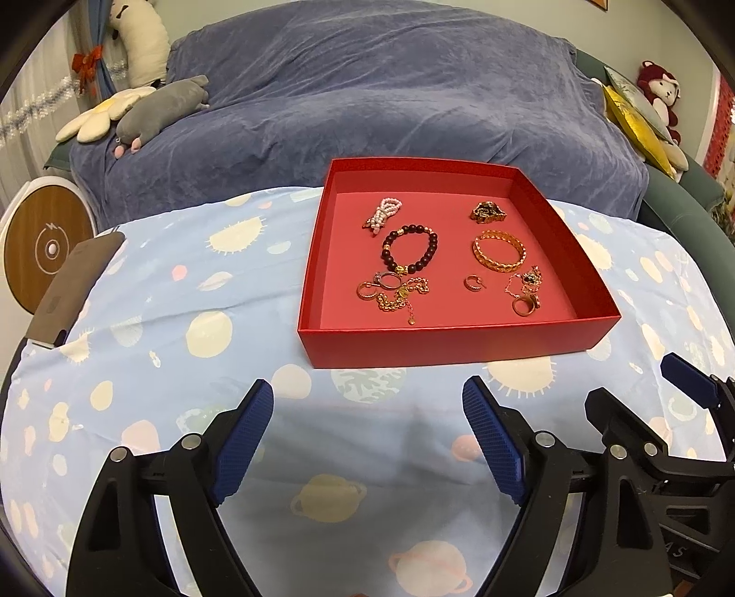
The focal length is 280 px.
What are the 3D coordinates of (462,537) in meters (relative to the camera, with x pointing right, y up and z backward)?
(0.056, -0.137, -0.123)

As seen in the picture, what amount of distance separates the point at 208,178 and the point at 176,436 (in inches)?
30.76

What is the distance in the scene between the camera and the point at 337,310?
0.227 m

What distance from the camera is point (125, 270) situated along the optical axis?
0.857 ft

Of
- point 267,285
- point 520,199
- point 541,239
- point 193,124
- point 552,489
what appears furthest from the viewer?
point 193,124

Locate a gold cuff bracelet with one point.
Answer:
(500, 253)

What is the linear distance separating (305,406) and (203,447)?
0.395 feet

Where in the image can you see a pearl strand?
(384, 214)

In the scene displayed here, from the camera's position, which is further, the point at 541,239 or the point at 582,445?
the point at 541,239

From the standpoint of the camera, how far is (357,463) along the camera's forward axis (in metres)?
0.156

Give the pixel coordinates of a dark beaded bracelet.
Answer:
(410, 250)

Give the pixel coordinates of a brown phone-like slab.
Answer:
(69, 294)

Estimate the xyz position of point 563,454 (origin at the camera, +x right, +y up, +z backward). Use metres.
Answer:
(0.054, -0.040, -0.058)

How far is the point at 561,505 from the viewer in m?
0.042

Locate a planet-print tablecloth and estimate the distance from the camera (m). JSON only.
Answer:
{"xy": [184, 322], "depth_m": 0.217}

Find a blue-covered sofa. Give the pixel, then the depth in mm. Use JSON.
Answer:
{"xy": [368, 92], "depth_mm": 728}

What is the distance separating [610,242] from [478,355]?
32.9 cm

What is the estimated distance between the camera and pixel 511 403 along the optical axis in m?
0.176

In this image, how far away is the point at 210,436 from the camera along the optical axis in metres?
0.068

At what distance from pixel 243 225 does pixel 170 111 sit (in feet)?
3.075

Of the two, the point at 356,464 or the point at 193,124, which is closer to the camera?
the point at 356,464

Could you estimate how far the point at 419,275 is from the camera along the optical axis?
251mm

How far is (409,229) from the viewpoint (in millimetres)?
285
